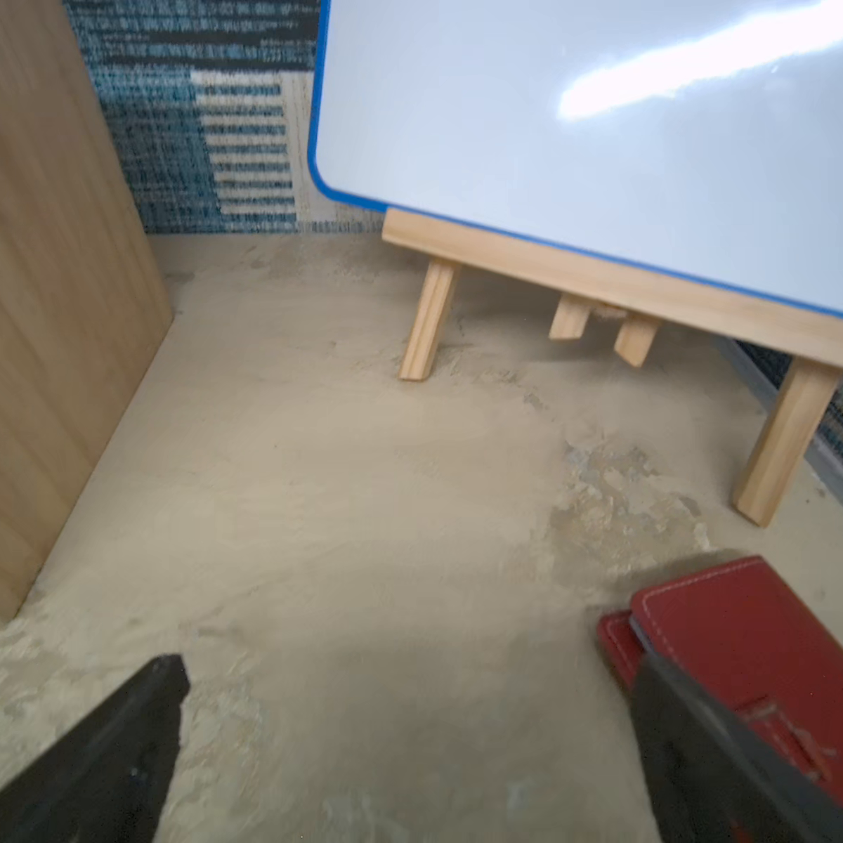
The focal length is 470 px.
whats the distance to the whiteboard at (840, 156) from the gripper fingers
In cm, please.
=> 21.7 cm.
